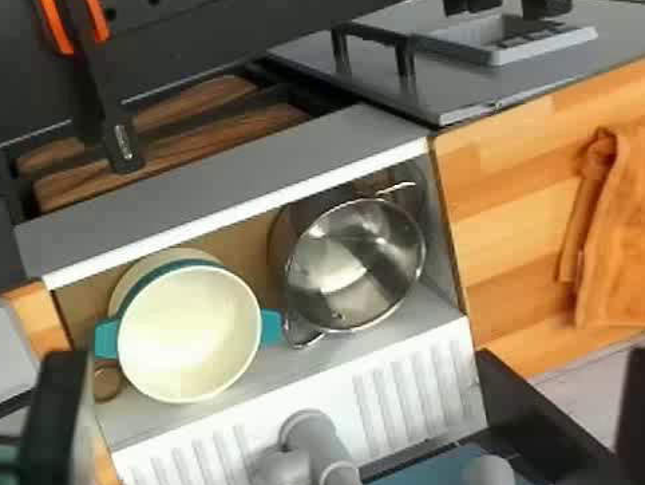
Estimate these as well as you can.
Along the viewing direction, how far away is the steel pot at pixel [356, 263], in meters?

0.871 m.

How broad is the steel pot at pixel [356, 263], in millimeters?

135 mm.

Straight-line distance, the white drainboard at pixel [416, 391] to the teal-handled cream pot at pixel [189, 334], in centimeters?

20.2 cm.

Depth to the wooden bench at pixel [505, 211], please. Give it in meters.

0.812 m.

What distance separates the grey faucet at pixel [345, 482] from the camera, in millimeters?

777 mm.

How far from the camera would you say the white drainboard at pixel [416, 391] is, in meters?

0.843 m.

